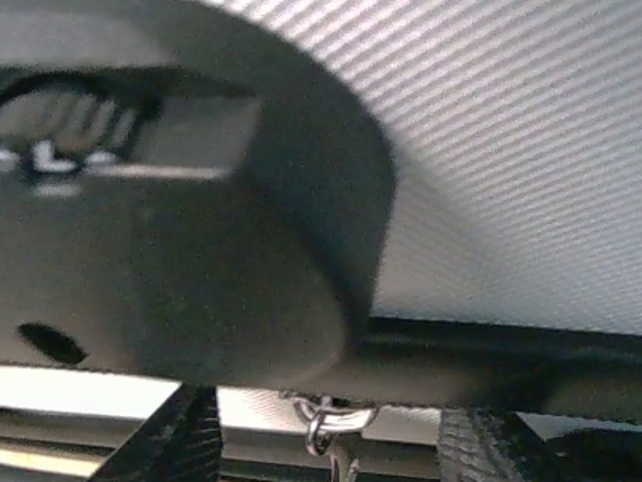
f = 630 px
Input: In this picture, how far from the camera is the surface at [447, 396]? No need to be exact.
Output: approx. 7 centimetres
Input: As seen in the photo, which lies farther from the camera: the surface at [388, 8] or the surface at [425, 429]?
Output: the surface at [425, 429]
Input: What's farther from the viewpoint: the surface at [441, 365] or the surface at [333, 476]?
Output: the surface at [333, 476]
